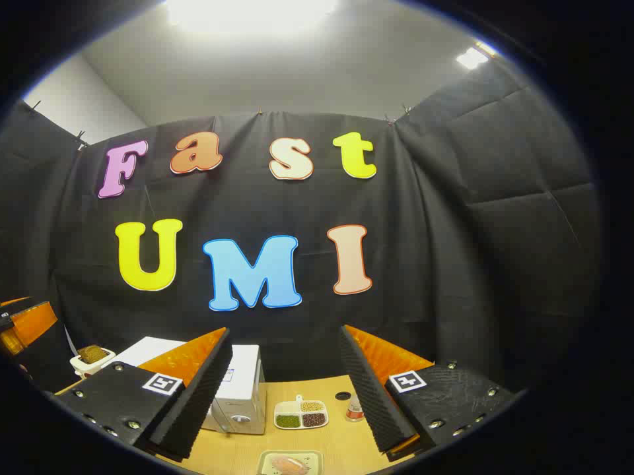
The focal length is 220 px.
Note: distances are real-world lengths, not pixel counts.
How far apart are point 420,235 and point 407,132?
1.853 ft

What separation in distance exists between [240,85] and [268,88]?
0.26m

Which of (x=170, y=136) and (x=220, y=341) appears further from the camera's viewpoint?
(x=170, y=136)

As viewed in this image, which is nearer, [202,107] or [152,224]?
[152,224]

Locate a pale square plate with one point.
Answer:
[289,462]

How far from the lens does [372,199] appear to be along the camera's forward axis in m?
0.87

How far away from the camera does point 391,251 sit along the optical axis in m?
0.84

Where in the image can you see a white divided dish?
(300,415)

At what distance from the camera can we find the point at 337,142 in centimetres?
87.7

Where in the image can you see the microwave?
(240, 389)

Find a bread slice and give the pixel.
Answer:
(91,359)

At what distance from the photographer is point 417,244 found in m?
0.81

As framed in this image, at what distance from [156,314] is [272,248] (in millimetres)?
556

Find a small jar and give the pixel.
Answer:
(352, 409)

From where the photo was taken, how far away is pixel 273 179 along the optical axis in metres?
0.79

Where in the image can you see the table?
[335,443]

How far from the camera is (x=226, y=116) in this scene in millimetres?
793

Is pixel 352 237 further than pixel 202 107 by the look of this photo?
No

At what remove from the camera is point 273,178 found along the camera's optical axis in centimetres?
78.9

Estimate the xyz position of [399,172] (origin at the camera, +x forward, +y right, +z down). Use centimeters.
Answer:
(87.6, 39.0, -33.4)

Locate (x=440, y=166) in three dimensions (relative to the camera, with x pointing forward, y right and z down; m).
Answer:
(0.689, 0.500, -0.314)

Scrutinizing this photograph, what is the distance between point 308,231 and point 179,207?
1.678 ft

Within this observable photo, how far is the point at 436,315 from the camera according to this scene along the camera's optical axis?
26.31 inches
